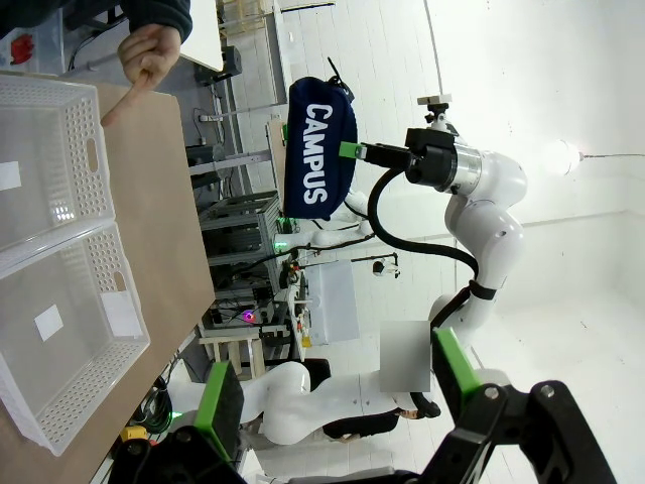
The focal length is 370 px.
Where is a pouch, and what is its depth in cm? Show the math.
Position in the image: (319, 150)
Edges: (317, 219), (324, 81)
Span in the image = sqrt((324 - 317)^2 + (219 - 81)^2) = 138 px
Real span: about 20.2 cm
Distance = focal length * real span / span in the image = 370 * 20.2 / 138 = 54.2 cm
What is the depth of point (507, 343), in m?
4.046
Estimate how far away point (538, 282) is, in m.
4.465
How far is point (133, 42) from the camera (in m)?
0.392
